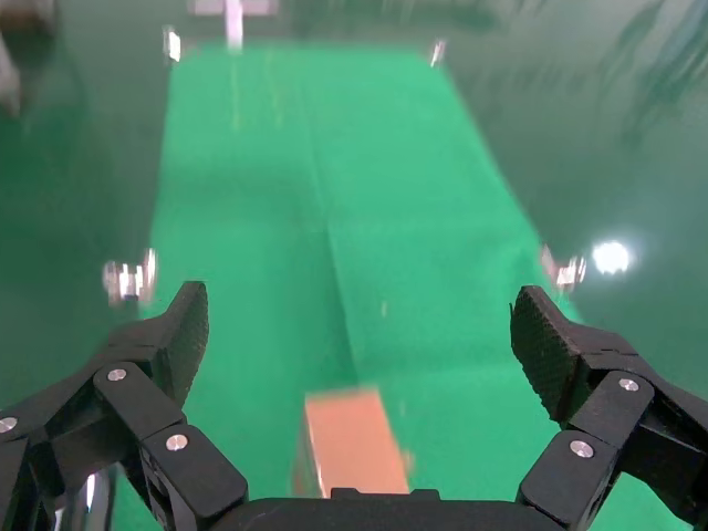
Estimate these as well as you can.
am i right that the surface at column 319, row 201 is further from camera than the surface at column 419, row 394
Yes
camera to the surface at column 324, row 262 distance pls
0.737 m
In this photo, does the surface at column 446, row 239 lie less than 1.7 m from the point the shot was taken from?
Yes
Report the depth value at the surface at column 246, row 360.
0.619 m
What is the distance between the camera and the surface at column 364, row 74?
1.084 m
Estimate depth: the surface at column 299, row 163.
0.885 m
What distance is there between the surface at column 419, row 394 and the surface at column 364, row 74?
0.766 m
